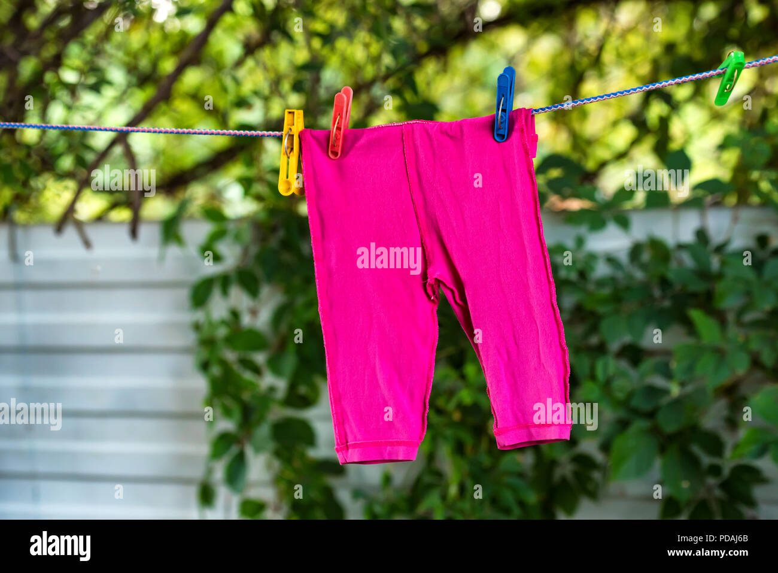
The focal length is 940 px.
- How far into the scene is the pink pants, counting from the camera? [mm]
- 863mm
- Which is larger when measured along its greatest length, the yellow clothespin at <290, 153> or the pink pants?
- the pink pants
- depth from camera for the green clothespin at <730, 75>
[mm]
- 781mm
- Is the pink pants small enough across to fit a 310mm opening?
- yes
